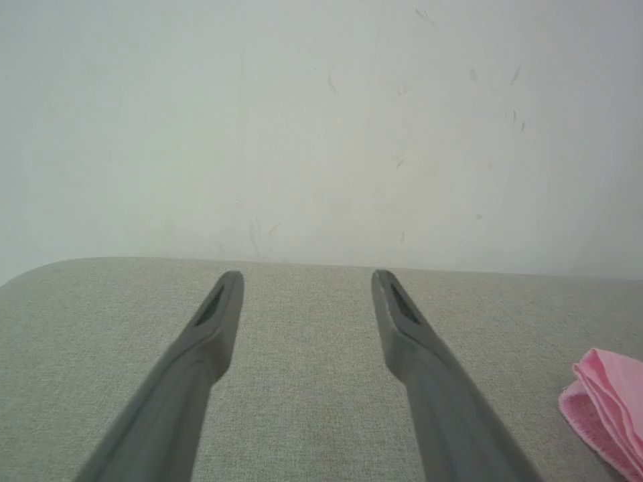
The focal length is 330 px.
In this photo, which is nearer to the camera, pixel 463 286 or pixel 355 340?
pixel 355 340

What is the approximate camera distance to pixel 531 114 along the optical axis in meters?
0.493

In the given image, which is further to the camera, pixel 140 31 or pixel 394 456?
pixel 140 31

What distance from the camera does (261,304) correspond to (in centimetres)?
35.0

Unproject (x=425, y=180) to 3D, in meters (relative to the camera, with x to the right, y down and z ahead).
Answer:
(0.170, -0.099, 0.540)

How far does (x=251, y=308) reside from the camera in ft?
1.122

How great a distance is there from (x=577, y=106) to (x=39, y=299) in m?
0.760

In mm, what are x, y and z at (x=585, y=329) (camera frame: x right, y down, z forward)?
(276, 93, 342)

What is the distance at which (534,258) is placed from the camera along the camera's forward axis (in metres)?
0.611

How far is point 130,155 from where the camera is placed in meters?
0.517

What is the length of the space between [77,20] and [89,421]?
0.508m

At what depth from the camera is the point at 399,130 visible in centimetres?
50.2

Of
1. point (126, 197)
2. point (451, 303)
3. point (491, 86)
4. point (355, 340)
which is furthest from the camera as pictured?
point (126, 197)

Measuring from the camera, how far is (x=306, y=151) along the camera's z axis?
51.7cm

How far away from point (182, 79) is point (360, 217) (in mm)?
347

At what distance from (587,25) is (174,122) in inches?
24.04

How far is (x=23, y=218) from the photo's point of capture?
0.565 meters

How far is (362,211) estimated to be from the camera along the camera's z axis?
0.564 m

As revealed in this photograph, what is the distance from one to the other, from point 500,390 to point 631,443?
3.23 inches

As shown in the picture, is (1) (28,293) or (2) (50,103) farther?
(2) (50,103)

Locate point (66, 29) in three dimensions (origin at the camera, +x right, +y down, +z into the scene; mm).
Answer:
(-356, -295, 435)

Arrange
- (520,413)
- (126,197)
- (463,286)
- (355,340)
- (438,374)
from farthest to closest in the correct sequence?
(126,197), (463,286), (355,340), (520,413), (438,374)

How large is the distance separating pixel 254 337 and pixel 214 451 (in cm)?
10.4
